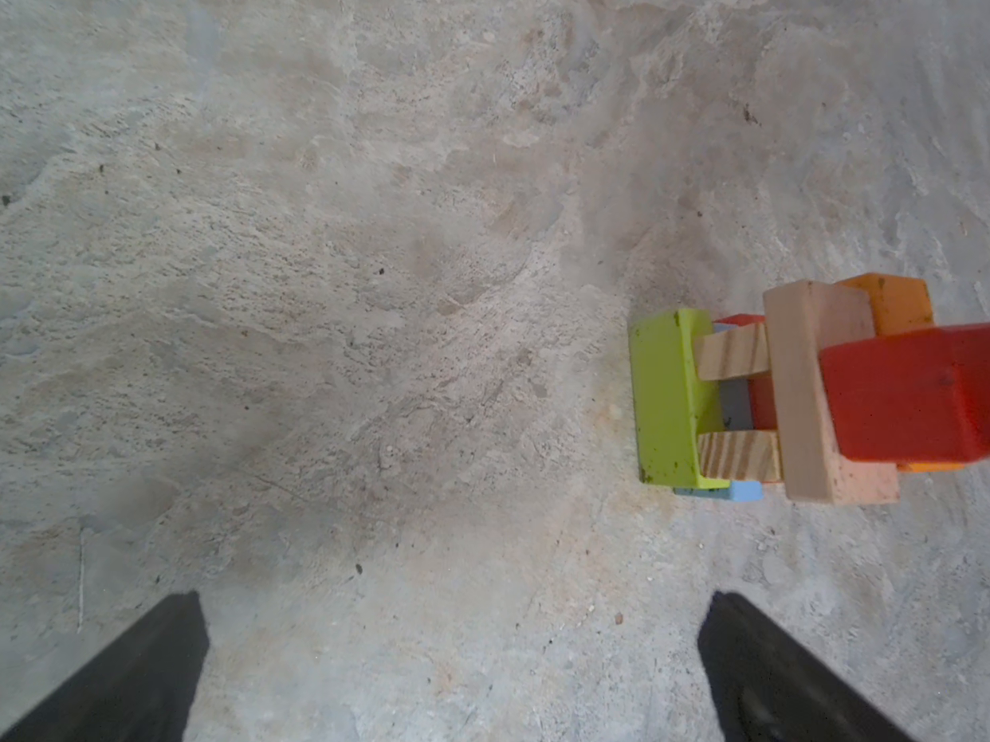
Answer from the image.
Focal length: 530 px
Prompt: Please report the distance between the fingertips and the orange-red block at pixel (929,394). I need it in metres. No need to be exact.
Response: approx. 0.12 metres

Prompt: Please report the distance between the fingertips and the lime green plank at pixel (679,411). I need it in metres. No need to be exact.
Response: approx. 0.13 metres

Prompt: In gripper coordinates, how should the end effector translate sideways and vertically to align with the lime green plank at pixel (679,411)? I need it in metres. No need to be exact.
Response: right by 0.08 metres / down by 0.03 metres

